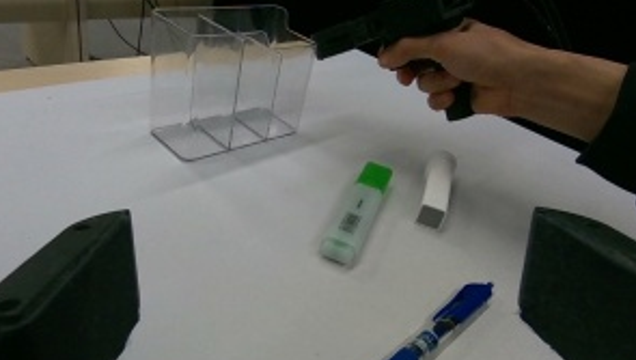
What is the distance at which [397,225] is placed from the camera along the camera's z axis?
1.162 ft

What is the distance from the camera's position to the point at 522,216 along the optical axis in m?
0.408

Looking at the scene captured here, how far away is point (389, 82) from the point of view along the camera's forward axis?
629 millimetres

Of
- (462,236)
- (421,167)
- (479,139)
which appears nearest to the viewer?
(462,236)

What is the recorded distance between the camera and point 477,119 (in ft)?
1.904

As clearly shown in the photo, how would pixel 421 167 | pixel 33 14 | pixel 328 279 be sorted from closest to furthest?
pixel 328 279 → pixel 421 167 → pixel 33 14

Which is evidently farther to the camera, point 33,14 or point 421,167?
point 33,14

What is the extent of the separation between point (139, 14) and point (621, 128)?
1.687 metres

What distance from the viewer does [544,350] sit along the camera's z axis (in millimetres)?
278

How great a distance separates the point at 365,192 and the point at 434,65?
5.12 inches

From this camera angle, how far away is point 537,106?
1.194 ft

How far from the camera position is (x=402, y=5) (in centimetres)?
36.2

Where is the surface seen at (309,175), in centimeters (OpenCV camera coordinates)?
(-0.8, -0.3, 38.9)

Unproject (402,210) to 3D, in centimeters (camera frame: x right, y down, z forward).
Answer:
(6.6, 2.4, 37.5)

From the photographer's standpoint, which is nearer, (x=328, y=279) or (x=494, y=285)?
(x=328, y=279)

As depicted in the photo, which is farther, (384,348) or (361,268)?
(361,268)

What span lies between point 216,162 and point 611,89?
0.956 feet

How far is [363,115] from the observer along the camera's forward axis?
517 mm

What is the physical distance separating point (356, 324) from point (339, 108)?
302mm

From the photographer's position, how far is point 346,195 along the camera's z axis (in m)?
0.376

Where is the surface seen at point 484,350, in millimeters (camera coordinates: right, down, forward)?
(95, 98, 268)

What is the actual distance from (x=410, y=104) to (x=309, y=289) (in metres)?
0.358

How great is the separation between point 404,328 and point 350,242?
6.3cm
